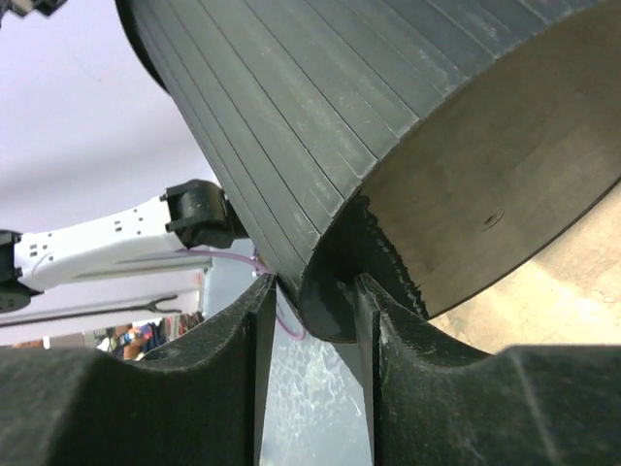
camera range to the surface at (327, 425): 19.6 inches
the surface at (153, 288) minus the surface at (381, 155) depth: 38.9 inches
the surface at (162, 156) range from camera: 29.7 inches
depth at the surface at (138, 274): 36.3 inches
